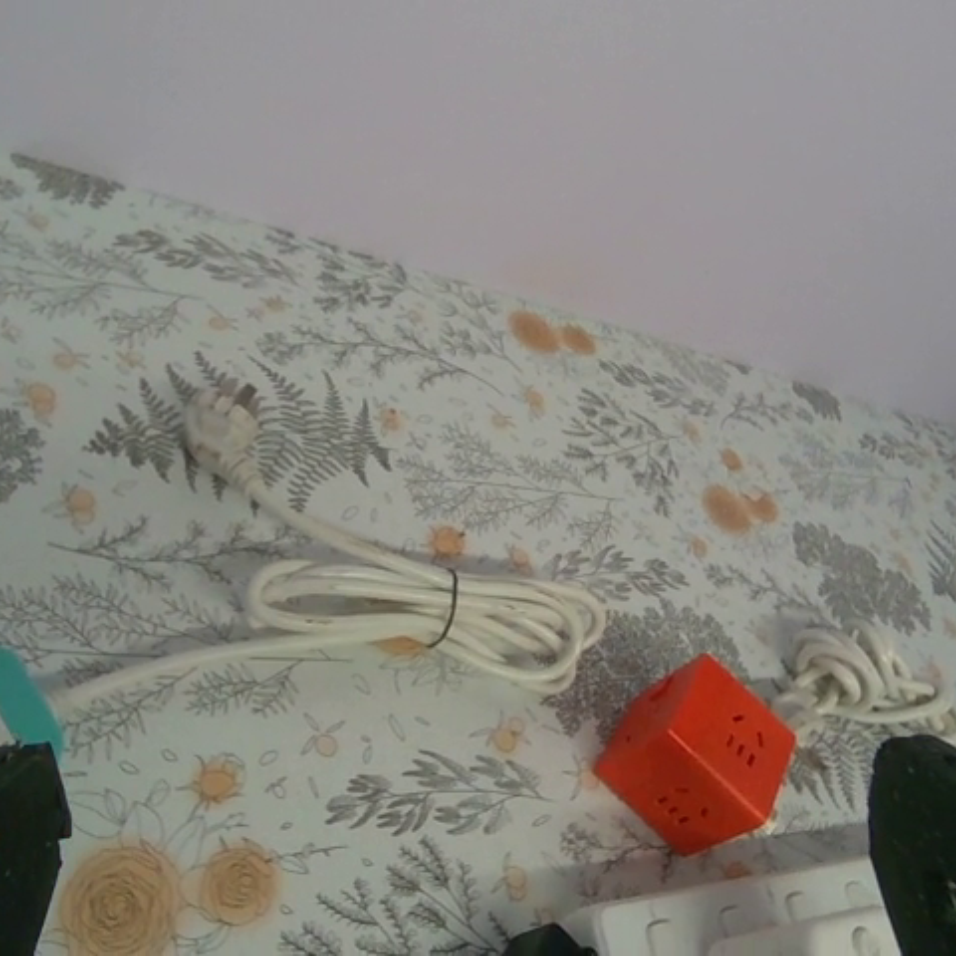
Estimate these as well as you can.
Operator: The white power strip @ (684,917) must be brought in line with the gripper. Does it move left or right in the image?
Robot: Left
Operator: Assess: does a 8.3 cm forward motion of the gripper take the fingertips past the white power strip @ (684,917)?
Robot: No
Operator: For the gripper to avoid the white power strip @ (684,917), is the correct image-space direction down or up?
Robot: Up
